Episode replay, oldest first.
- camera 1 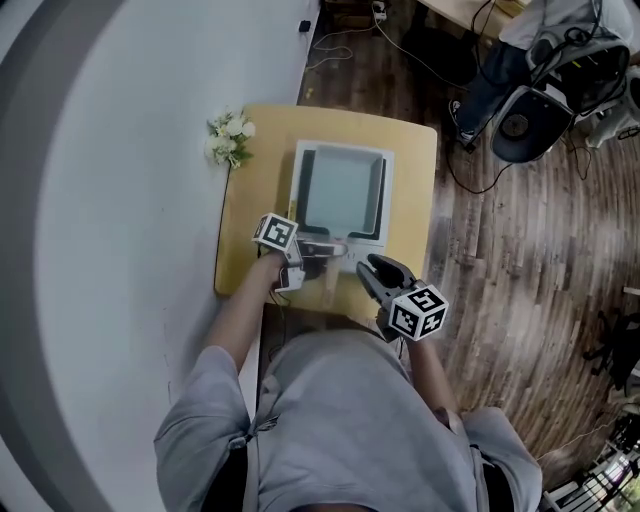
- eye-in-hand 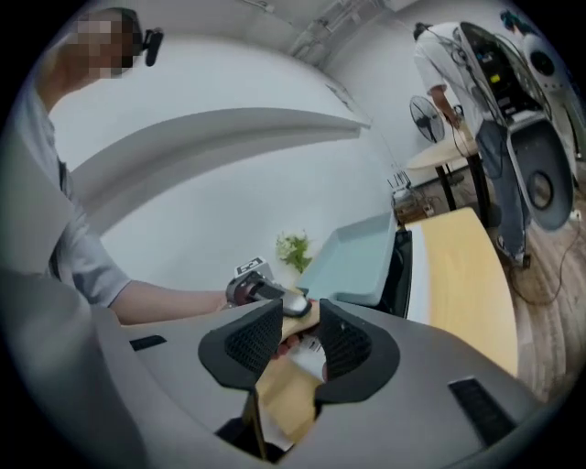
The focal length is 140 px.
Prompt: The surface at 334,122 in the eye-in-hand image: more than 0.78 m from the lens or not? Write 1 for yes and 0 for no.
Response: 1

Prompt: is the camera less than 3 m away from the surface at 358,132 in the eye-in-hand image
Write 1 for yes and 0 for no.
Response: 1

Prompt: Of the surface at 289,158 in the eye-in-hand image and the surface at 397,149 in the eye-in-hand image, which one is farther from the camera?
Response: surface at 397,149 in the eye-in-hand image

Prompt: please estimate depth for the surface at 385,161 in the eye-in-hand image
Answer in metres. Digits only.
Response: 2.05

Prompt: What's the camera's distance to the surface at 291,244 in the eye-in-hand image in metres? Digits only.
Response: 0.54

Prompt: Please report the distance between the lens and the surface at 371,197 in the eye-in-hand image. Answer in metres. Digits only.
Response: 1.27

